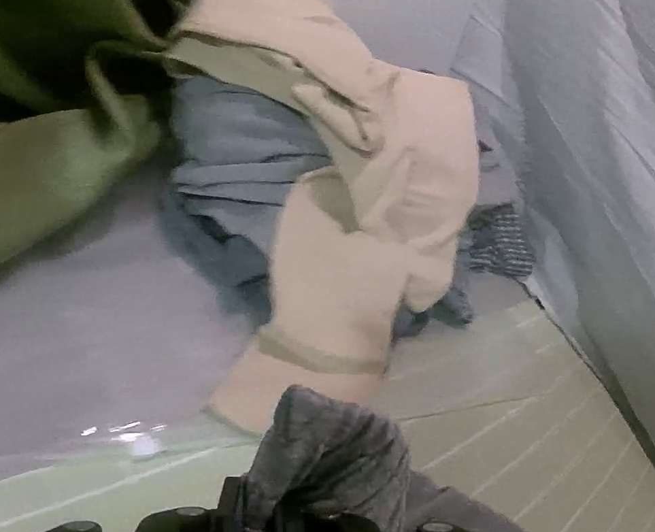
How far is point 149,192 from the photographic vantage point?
0.449m

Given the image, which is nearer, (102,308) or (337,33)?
(102,308)

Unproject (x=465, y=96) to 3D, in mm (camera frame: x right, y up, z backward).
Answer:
(145, 179, -502)

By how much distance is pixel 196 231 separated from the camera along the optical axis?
40.2 centimetres

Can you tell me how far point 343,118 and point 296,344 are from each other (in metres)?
0.171

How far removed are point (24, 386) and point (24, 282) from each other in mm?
91

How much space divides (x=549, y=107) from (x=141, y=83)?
455 millimetres

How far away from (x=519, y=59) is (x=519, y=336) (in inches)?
13.85

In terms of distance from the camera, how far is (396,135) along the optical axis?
1.327 ft

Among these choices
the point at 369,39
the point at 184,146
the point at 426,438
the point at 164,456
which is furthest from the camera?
the point at 369,39

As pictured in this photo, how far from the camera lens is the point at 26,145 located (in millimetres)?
309

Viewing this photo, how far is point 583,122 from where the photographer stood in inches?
20.69

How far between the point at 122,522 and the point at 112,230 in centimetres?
24.6

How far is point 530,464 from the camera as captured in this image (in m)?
0.398

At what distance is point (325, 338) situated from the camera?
0.365m

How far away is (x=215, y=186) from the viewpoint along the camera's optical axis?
0.395 meters

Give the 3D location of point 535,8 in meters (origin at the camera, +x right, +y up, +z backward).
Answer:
(0.266, 0.335, -0.552)

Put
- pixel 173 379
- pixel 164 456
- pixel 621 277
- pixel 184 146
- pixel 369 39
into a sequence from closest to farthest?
pixel 164 456
pixel 173 379
pixel 184 146
pixel 621 277
pixel 369 39

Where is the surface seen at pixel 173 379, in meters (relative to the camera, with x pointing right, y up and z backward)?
(-0.101, -0.073, -0.318)

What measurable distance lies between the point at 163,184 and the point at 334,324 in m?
0.219

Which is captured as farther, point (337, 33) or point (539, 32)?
point (539, 32)

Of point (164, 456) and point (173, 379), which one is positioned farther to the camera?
point (173, 379)

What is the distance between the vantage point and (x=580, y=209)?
0.550 meters
